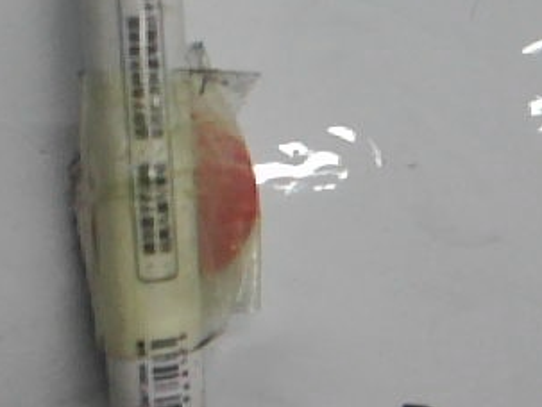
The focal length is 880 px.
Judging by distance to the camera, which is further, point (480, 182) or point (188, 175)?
point (480, 182)

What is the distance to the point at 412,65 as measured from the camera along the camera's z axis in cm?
17.0

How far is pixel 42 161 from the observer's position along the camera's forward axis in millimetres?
151

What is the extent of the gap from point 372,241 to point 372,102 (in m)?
0.026

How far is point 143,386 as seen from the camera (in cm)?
13.3

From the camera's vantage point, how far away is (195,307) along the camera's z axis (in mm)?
138

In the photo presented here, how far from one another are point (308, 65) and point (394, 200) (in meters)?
0.031

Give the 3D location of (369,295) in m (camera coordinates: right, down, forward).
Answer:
(0.019, 0.018, 0.171)

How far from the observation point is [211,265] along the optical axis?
0.143 metres

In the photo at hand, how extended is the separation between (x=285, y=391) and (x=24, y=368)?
0.049 metres

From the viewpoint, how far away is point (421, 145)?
0.562ft

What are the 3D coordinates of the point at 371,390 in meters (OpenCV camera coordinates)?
(0.019, 0.036, 0.172)

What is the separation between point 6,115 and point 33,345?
4.1 centimetres

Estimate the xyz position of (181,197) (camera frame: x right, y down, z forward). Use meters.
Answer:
(-0.014, -0.001, 0.134)

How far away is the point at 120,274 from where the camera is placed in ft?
0.434

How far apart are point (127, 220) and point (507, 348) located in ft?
0.287

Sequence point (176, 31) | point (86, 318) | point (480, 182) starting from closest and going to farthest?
point (176, 31) → point (86, 318) → point (480, 182)

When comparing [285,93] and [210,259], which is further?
[285,93]

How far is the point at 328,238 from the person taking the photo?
6.59 inches

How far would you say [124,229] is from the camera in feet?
0.430

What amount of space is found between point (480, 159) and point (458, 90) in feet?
0.046

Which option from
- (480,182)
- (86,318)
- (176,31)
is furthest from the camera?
(480,182)
